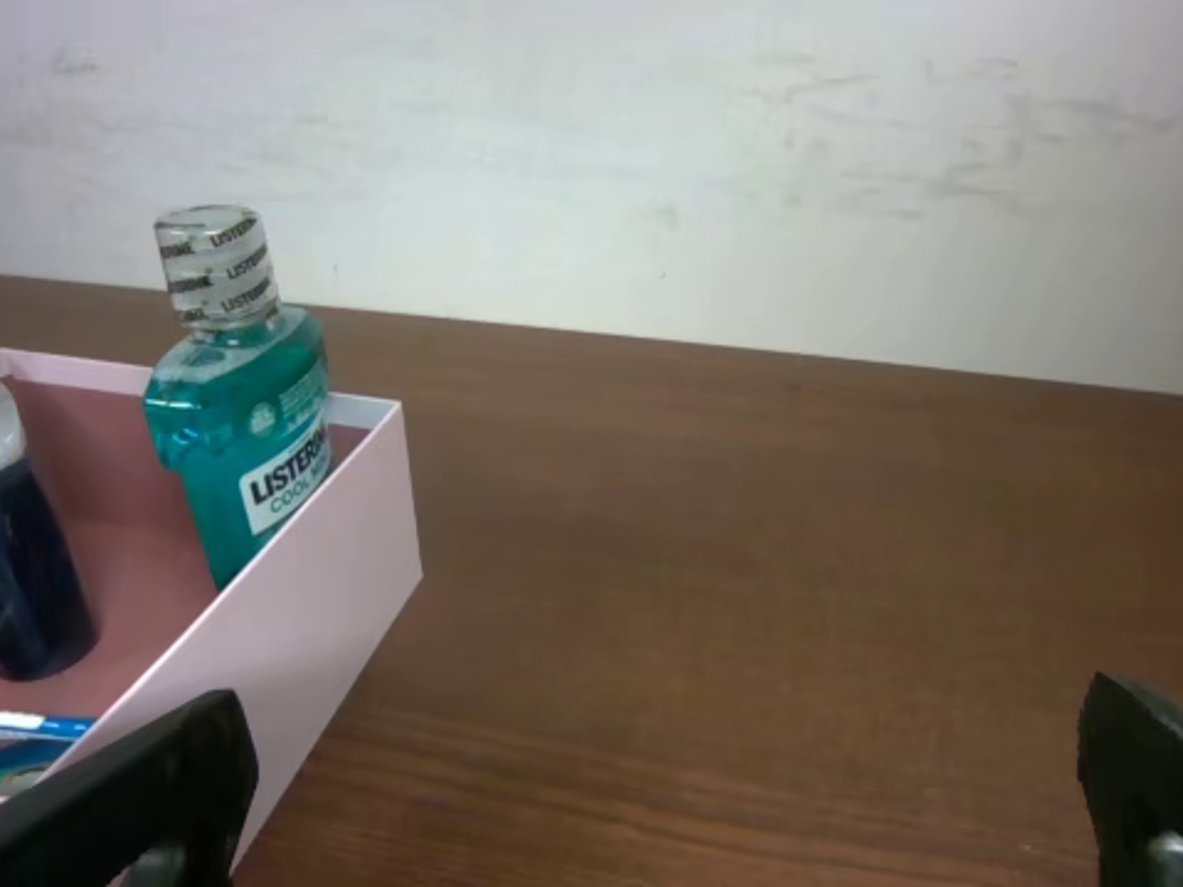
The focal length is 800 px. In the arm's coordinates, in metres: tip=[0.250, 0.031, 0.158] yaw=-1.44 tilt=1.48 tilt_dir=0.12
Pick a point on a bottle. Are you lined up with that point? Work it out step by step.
Bottle: pixel (235, 395)
Where the gripper would land if lowered vertically: below the picture
Gap right in the picture ≈ -0.129 m
Gap up in the picture ≈ 0.165 m
Picture right, in the arm's axes = (cos(yaw), sin(yaw)) = (cos(-1.44), sin(-1.44)) = (0.130, -0.991)
Picture up, in the arm's axes = (-sin(yaw), cos(yaw)) = (0.991, 0.130)
Move = gap right × picture right + gap up × picture up = -0.129 × (0.130, -0.991) + 0.165 × (0.991, 0.130) = (0.147, 0.149) m
New position = tip + move = (0.250, 0.031) + (0.147, 0.149) = (0.397, 0.180) m
Length of the move = √(0.147² + 0.149²) = 0.209 m
Lined up (within 0.02 m)? 0.209 ≥ 0.02, so no
